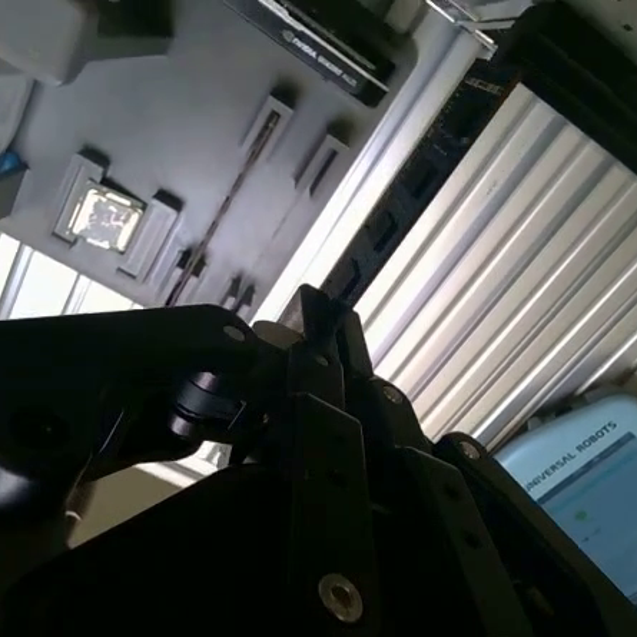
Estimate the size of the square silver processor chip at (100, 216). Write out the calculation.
Real size: about 3.4 cm
Edges: (77, 206), (133, 231)
Size in the image = sqrt((133 - 77)^2 + (231 - 206)^2) = 61 px
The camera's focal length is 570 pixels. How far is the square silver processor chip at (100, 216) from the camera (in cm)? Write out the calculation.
Distance = focal length * real size / size in the image = 570 * 3.4 / 61 = 31.8 cm
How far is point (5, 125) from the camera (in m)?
0.29
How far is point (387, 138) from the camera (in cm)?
32.1
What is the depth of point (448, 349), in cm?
38.7
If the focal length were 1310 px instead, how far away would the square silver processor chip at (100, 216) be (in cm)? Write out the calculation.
Distance = focal length * real size / size in the image = 1310 * 3.4 / 61 = 73.0 cm
